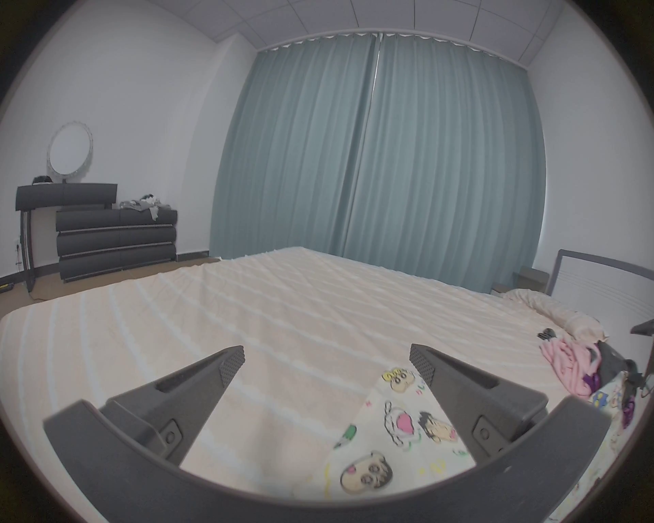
Does the gap between the lens and the spot at pixel (x=359, y=253) exceed 70 centimetres? Answer in JSON. Answer: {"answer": true}
From the camera's point of view, is the spot at pixel (x=264, y=205) more than 370 centimetres away? Answer in JSON. Answer: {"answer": false}
If I'm looking through this camera, how far away is the spot at pixel (x=175, y=176), in centimetres? Answer in JSON. Answer: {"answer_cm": 138}
How far does the camera sit from the spot at pixel (x=352, y=327), in centimetres? Answer in JSON. Answer: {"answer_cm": 36}
